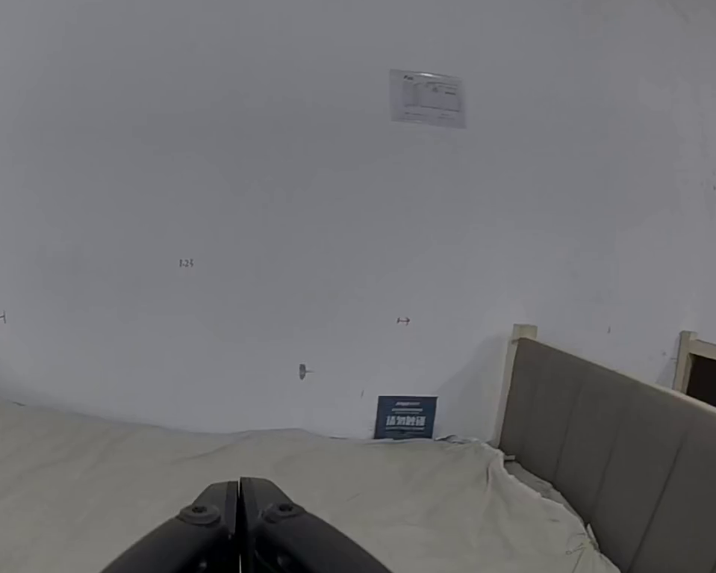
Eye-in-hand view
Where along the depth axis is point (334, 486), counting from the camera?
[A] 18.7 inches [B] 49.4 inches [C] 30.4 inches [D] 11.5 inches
[C]

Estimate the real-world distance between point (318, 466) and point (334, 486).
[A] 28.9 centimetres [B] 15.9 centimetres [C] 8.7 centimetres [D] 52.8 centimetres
[C]

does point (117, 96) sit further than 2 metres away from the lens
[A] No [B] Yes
[A]

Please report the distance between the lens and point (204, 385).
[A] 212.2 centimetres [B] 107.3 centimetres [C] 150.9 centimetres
[B]

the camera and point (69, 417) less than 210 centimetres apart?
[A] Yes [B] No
[A]

